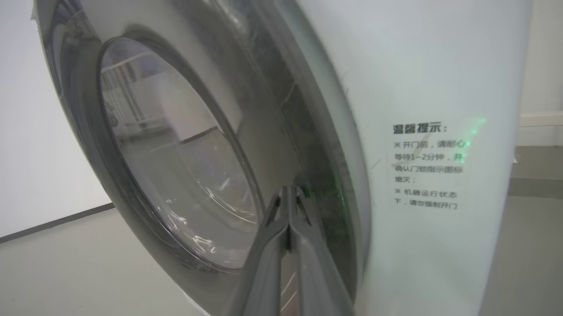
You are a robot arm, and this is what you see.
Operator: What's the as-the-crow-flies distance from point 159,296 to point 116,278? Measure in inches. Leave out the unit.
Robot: 10.0
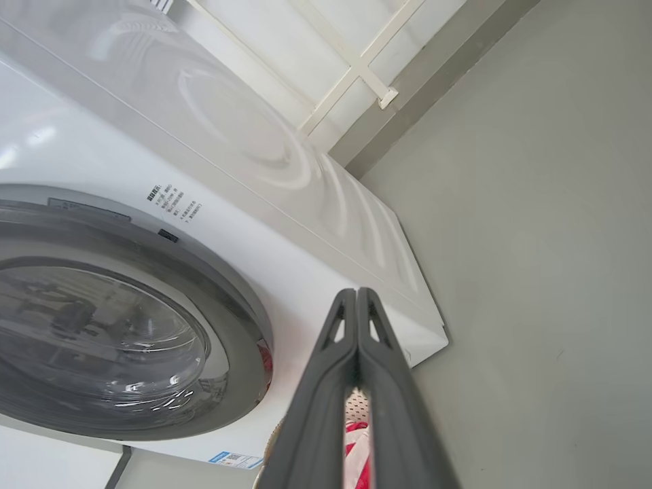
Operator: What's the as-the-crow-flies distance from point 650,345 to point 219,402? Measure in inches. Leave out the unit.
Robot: 23.2
